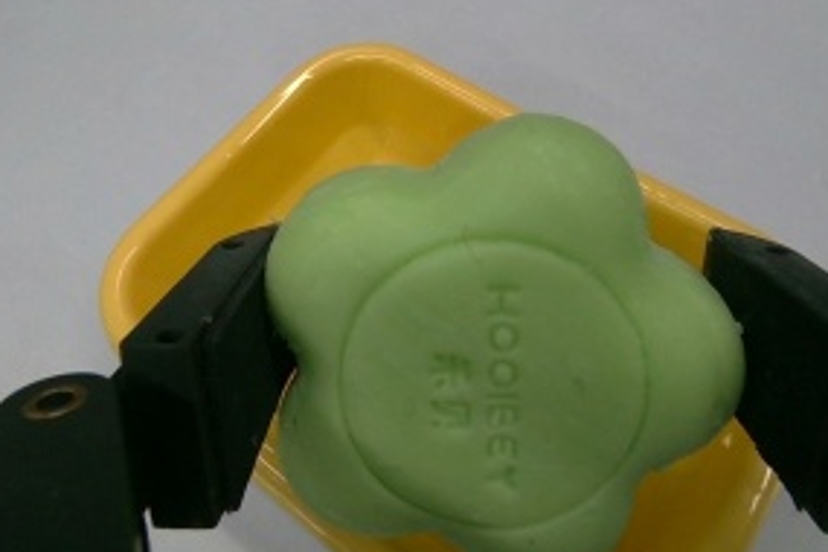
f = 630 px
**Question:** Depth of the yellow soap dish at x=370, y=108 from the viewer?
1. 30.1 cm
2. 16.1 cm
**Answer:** 2

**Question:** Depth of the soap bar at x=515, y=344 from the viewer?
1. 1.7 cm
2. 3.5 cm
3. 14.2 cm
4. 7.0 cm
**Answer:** 4

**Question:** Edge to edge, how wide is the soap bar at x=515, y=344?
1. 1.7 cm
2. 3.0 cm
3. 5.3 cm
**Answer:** 3

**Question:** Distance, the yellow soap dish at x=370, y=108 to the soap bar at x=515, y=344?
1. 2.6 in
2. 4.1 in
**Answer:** 2

